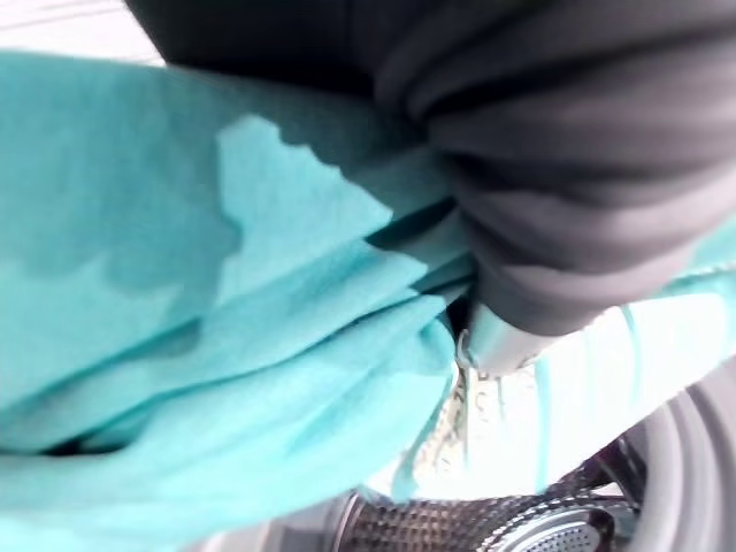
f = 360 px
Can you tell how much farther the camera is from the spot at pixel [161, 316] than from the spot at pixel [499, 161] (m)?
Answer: About 0.023 metres further away.
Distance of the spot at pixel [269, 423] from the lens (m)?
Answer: Approximately 0.080 metres.
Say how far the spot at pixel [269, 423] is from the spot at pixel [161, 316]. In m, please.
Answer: Roughly 0.035 metres in a straight line.
